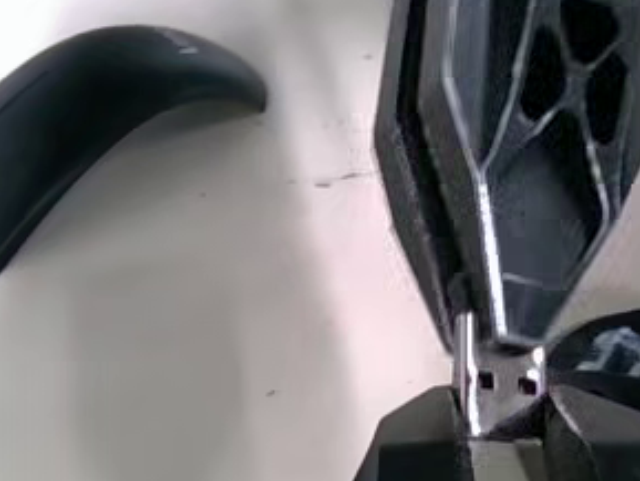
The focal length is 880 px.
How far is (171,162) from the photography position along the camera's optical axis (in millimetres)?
281

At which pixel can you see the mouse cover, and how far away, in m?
(76, 142), 0.265 m

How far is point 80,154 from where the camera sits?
0.266 m

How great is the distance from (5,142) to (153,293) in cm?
6.9

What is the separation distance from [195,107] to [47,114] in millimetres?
51

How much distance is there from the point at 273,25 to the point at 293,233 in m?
0.115

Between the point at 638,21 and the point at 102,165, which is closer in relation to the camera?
the point at 638,21

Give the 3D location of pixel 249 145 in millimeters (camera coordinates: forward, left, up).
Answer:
(282, 21, 29)

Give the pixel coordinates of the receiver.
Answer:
(501, 384)

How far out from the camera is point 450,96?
98 mm

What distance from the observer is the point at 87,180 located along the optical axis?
0.281 metres

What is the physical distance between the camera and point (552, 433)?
0.088 meters

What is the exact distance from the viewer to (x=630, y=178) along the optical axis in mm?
102

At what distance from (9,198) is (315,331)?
0.334 ft

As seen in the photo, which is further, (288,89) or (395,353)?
(288,89)

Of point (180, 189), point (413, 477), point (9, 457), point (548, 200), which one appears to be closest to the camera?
point (413, 477)

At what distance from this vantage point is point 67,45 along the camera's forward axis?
284mm

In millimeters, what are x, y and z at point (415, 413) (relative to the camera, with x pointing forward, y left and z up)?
(87, -10, -17)

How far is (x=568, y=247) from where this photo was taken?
3.86 inches
